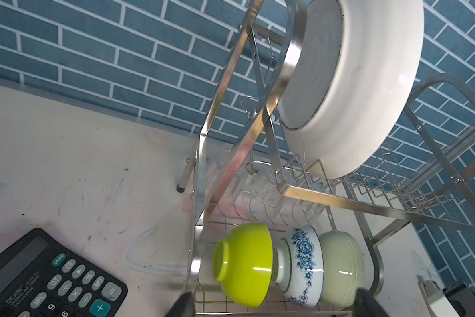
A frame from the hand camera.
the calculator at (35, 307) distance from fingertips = 15 in
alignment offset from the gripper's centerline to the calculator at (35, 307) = 11 in left, 8 in down
